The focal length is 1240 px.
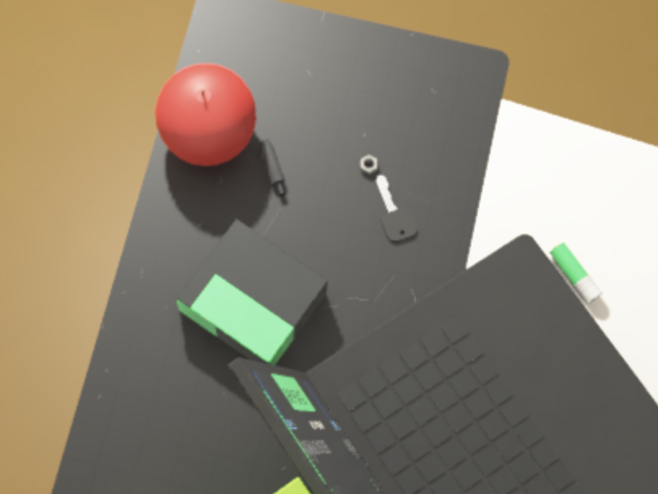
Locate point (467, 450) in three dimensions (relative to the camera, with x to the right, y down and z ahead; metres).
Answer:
(0.102, 0.151, 0.919)

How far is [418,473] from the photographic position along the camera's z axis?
0.912 m

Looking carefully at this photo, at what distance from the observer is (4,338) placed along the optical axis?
182.0 cm

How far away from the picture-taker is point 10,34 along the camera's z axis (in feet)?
6.465

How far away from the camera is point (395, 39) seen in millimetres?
1032

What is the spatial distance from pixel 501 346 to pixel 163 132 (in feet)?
1.001

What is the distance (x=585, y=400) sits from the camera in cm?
93.4

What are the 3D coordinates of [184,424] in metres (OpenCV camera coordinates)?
(-0.109, 0.134, 0.927)

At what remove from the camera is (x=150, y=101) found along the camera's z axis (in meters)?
1.946

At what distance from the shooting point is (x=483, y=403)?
929 millimetres

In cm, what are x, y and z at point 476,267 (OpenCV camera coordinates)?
(11.4, 1.6, 96.3)

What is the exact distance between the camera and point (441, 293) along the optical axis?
37.60 inches

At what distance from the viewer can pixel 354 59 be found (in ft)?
3.364
